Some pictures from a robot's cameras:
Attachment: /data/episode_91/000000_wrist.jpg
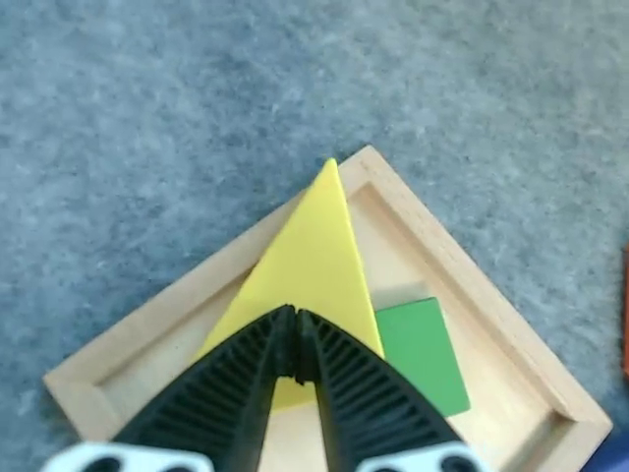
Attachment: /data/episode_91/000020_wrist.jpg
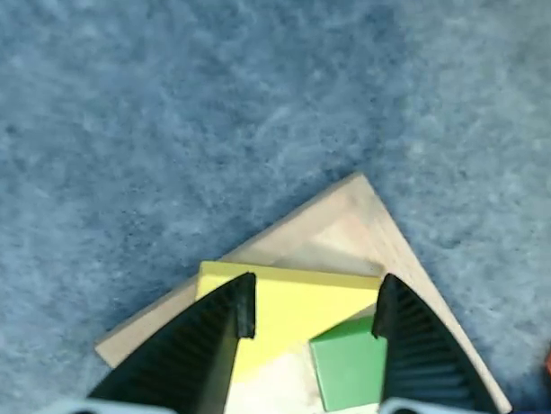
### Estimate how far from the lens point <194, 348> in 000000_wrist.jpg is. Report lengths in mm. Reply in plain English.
The camera is 130 millimeters from point <194, 348> in 000000_wrist.jpg.

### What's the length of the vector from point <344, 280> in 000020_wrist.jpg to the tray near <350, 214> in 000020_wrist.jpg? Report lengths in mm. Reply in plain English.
My estimate is 24 millimeters.

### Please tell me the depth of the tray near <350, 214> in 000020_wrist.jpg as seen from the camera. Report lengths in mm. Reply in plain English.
The camera is 142 millimeters from the tray near <350, 214> in 000020_wrist.jpg.

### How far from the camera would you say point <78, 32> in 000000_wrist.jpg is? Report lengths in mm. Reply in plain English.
About 152 millimeters from the camera.

